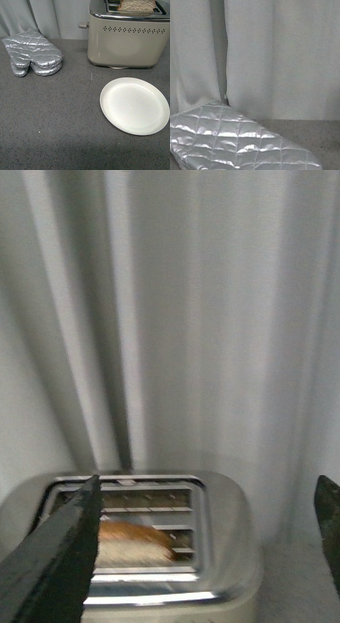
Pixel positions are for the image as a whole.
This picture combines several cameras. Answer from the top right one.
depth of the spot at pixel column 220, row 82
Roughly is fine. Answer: approximately 26 inches
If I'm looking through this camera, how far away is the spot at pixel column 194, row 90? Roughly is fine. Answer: approximately 26 inches
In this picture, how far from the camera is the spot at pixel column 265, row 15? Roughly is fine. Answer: approximately 23 inches
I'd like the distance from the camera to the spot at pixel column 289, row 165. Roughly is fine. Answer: approximately 19 inches
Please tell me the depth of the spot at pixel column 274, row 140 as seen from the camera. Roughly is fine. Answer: approximately 22 inches
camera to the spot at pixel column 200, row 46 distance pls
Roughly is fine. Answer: approximately 24 inches
